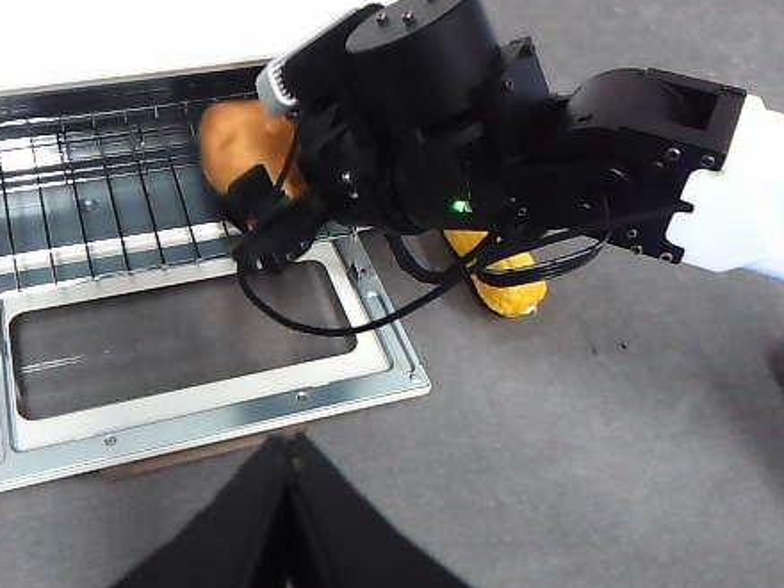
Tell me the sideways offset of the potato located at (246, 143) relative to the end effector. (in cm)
Should be 2.4 cm to the left.

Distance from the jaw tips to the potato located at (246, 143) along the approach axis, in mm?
About 378 mm.

